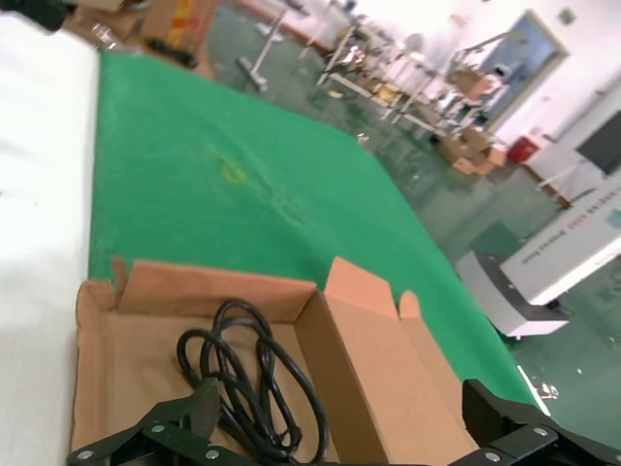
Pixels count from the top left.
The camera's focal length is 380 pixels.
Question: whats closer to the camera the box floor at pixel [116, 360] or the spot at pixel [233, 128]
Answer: the box floor at pixel [116, 360]

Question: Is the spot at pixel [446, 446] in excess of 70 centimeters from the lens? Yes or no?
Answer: no

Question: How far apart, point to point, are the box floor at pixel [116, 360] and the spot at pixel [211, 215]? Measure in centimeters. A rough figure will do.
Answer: 21 centimeters

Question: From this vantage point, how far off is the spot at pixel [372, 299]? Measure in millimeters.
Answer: 455 millimeters

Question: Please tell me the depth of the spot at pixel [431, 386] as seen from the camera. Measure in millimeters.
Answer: 435 millimeters

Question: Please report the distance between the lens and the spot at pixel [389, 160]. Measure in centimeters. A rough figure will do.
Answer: 369 centimeters

